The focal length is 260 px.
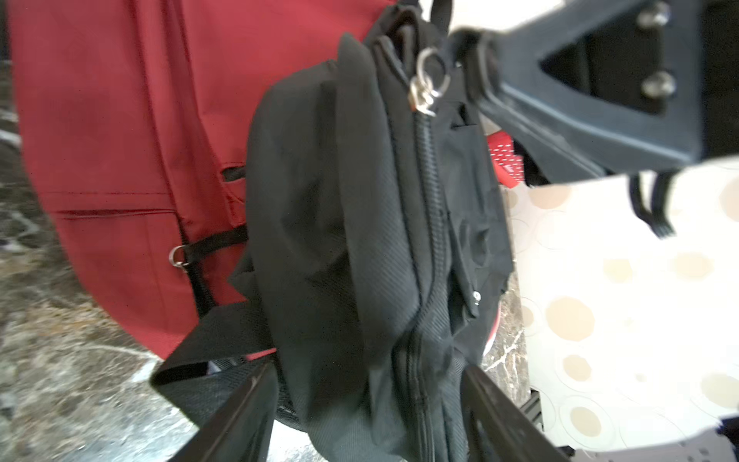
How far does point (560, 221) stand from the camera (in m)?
0.727

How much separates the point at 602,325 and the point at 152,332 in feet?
2.851

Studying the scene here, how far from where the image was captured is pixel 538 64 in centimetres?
7.6

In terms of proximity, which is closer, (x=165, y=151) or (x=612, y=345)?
(x=165, y=151)

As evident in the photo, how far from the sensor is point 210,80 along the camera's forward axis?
0.180m

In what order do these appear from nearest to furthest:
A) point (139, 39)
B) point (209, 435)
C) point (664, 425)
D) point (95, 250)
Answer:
1. point (209, 435)
2. point (95, 250)
3. point (139, 39)
4. point (664, 425)

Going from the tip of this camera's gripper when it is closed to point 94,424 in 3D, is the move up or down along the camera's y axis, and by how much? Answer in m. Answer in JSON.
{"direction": "down", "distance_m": 0.055}

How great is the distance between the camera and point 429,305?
93 mm

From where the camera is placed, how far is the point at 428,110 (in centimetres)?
9.2

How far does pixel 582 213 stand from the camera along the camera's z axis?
0.694 m

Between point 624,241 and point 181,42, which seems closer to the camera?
point 181,42

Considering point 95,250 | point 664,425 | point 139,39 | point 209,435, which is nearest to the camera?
point 209,435

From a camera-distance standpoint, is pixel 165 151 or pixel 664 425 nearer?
pixel 165 151

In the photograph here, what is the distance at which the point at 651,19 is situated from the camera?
0.278 ft

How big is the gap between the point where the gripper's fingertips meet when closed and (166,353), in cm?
13.1

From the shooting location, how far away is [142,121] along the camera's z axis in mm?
157

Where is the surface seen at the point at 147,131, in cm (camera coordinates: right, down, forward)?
(-13.4, -5.7, 15.8)

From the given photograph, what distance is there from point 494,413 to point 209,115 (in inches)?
8.51

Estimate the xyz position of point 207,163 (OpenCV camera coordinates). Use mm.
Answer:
(-111, -44, 180)

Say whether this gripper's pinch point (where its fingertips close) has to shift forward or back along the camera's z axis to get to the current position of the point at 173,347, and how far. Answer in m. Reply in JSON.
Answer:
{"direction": "forward", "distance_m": 0.056}

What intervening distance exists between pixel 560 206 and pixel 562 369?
0.409 m

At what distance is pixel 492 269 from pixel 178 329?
0.357 m

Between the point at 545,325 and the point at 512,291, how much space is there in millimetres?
164

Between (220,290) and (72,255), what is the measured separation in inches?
2.89

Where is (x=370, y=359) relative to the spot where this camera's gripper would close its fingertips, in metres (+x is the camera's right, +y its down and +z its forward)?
(0.001, -0.007, -0.003)

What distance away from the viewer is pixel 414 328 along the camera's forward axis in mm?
92

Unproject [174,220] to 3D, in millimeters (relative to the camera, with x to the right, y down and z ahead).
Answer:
(-120, -6, 162)
